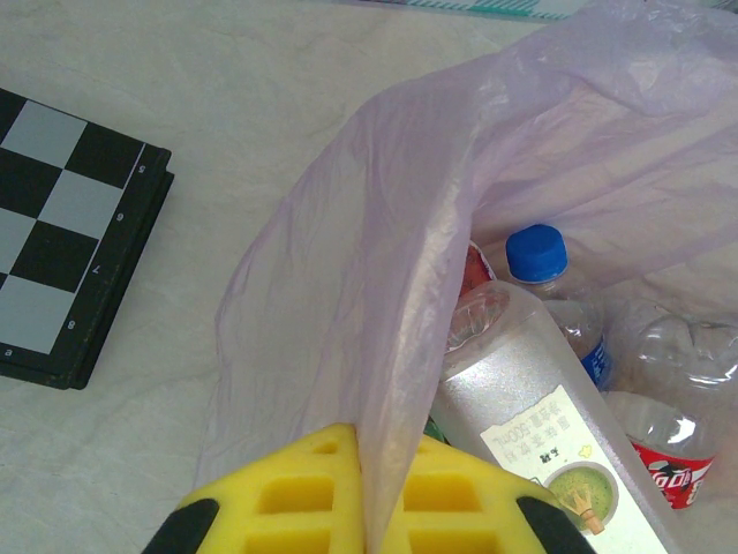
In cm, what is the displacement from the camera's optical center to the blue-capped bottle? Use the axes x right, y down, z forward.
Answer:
9.5, -0.4, 23.8
